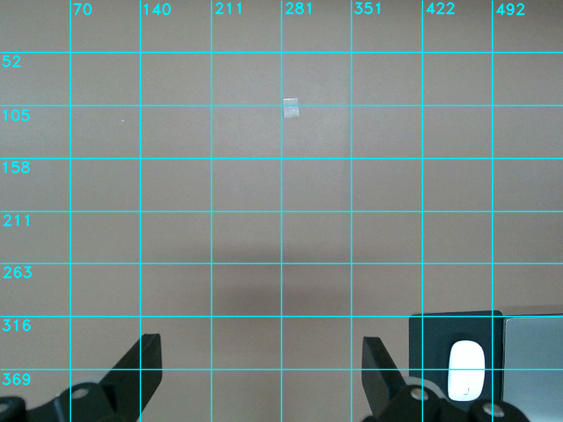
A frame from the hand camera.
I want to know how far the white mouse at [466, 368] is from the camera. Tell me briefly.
The depth is 58.3cm.
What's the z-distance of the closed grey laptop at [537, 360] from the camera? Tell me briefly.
58.3cm from the camera.
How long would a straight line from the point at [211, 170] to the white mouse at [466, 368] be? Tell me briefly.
Close to 55.2cm.
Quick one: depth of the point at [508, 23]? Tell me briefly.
Somewhere near 53.0cm.
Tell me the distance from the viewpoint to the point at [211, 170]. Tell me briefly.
Around 56.8cm.
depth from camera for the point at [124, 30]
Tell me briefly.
Roughly 54.3cm.
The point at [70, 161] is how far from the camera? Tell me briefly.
I'd say 57.0cm.
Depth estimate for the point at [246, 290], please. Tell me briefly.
59.0cm or so.
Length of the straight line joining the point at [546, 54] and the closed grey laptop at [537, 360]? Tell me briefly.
Estimated: 50.8cm.
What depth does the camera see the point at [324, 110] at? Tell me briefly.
55.3cm or so.
